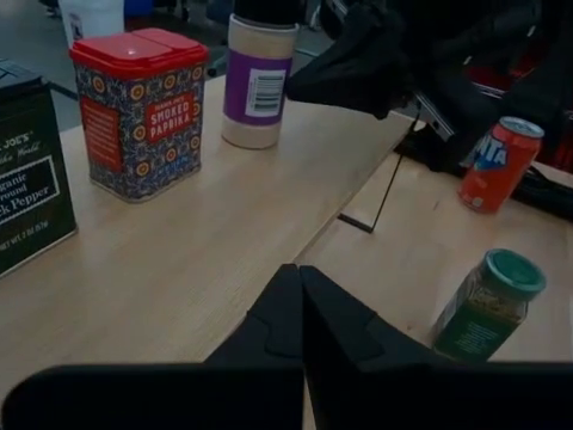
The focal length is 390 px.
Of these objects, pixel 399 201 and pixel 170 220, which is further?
pixel 399 201

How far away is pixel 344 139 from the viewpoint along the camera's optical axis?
13.38 inches

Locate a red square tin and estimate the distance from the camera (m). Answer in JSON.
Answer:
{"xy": [141, 110], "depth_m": 0.196}

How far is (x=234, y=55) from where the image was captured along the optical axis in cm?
26.5

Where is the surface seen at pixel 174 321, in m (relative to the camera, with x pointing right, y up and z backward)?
(-0.049, -0.047, -0.166)

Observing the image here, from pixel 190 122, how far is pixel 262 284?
0.111m

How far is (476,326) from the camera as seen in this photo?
0.315m

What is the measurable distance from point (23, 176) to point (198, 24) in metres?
4.300

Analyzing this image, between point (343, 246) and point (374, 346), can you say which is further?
point (343, 246)

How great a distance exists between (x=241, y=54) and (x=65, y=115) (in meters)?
2.380

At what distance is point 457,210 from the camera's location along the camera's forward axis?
1.871 ft

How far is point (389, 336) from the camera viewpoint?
0.222ft

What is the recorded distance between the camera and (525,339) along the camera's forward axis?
398mm

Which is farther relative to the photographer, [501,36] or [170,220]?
[501,36]

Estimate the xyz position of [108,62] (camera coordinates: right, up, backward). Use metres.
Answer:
(-0.086, 0.073, -0.181)

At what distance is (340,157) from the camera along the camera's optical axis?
313mm

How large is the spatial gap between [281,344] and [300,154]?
9.89 inches

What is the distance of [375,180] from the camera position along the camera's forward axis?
59.7 cm
